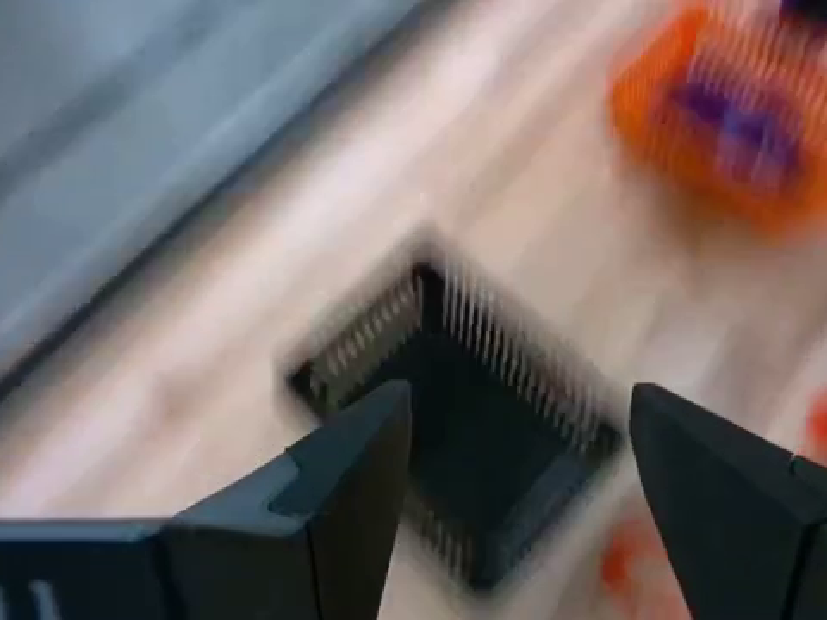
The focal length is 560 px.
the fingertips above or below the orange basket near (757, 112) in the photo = below
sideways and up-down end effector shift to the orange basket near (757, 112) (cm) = 16.9 right, then 5.7 up
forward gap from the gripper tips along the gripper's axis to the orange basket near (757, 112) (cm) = 28.7
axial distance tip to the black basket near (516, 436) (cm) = 18.4
